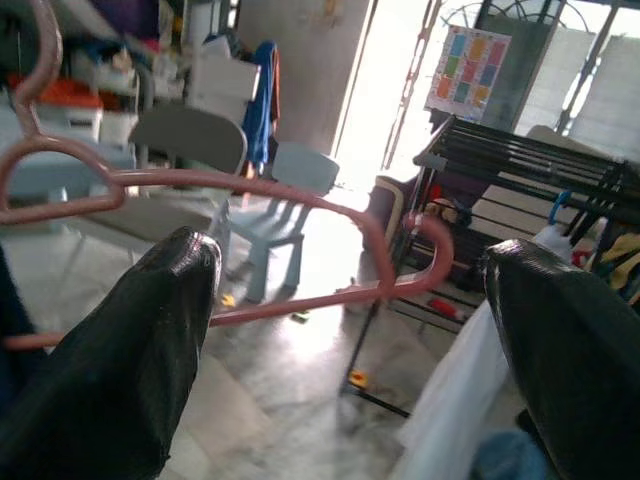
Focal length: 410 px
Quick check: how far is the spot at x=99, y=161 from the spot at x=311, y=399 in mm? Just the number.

1191

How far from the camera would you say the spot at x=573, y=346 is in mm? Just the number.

68

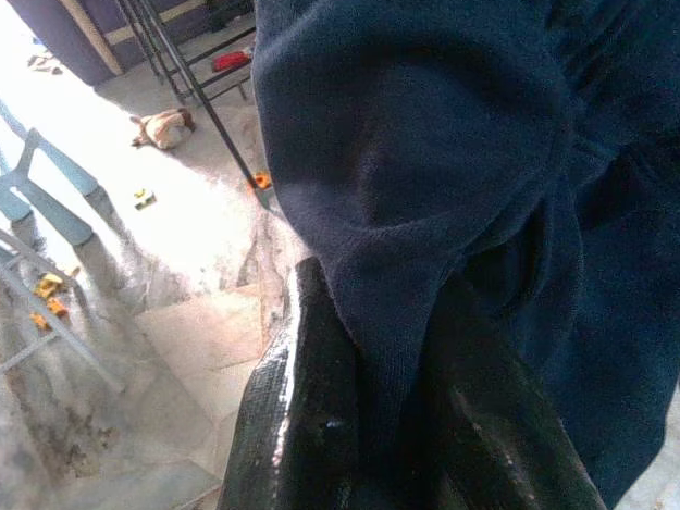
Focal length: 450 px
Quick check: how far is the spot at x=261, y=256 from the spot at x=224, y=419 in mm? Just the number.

399

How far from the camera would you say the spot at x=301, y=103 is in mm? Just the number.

82

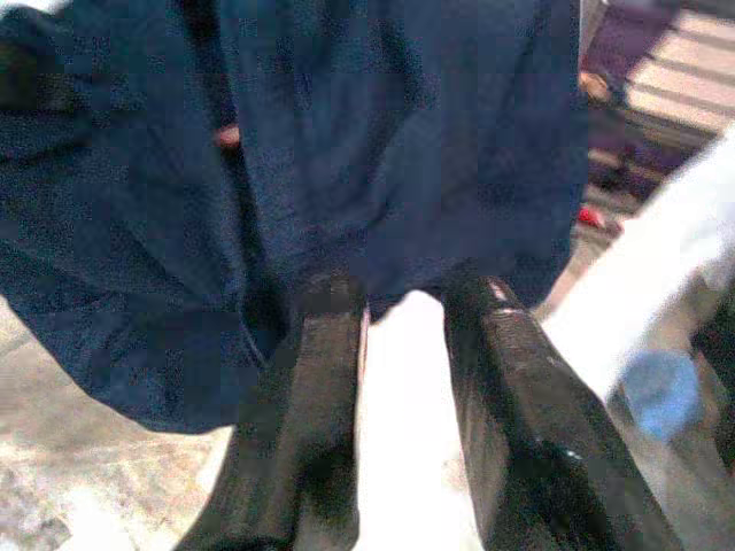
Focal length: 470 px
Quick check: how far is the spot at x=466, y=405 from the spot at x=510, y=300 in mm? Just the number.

19

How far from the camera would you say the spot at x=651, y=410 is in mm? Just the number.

1029

